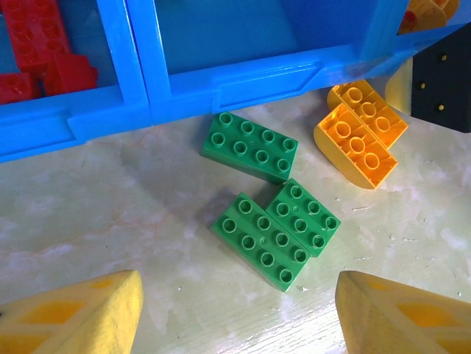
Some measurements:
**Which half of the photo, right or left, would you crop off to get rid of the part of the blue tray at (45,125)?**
left

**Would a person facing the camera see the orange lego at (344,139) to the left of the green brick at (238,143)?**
yes

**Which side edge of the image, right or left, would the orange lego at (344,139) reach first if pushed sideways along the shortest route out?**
right

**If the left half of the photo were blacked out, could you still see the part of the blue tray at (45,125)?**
no

